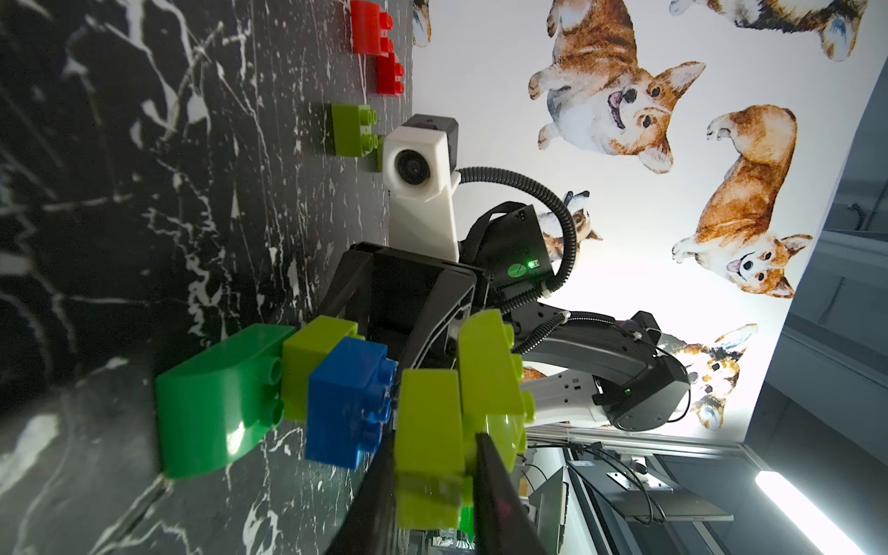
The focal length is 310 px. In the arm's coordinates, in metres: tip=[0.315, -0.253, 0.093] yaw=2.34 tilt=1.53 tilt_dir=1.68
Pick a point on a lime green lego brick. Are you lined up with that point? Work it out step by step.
Lime green lego brick: pixel (316, 340)
Where the gripper would land if lowered vertically: (228, 434)
Error right in the image ≈ 0.032 m
Error up in the image ≈ -0.016 m, ignoring height (the point only appears above the landing spot because of the viewpoint)
Image right, in the arm's axes = (cos(yaw), sin(yaw)) = (cos(2.34), sin(2.34)) = (-0.696, 0.718)
Image up, in the arm's axes = (-sin(yaw), cos(yaw)) = (-0.718, -0.696)
Move = error right · image right + error up · image up = 0.032 · (-0.696, 0.718) + (-0.016) · (-0.718, -0.696) = (-0.011, 0.034) m
Target = tip + move = (0.315, -0.253) + (-0.011, 0.034) = (0.304, -0.219) m
Distance to move = √((-0.011)² + 0.034²) = 0.036 m
Lined up (within 0.02 m)? 0.036 ≥ 0.02, so no
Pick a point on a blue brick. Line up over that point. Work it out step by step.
Blue brick: pixel (349, 401)
Where the gripper would land if lowered vertically: (228, 434)
Error right in the image ≈ 0.011 m
Error up in the image ≈ -0.006 m, ignoring height (the point only appears above the landing spot because of the viewpoint)
Image right, in the arm's axes = (cos(yaw), sin(yaw)) = (cos(2.34), sin(2.34)) = (-0.696, 0.718)
Image up, in the arm's axes = (-sin(yaw), cos(yaw)) = (-0.718, -0.696)
Move = error right · image right + error up · image up = 0.011 · (-0.696, 0.718) + (-0.006) · (-0.718, -0.696) = (-0.003, 0.012) m
Target = tip + move = (0.315, -0.253) + (-0.003, 0.012) = (0.312, -0.241) m
Distance to move = √((-0.003)² + 0.012²) = 0.012 m
Already lined up (within 0.02 m)? 0.012 < 0.02, so yes
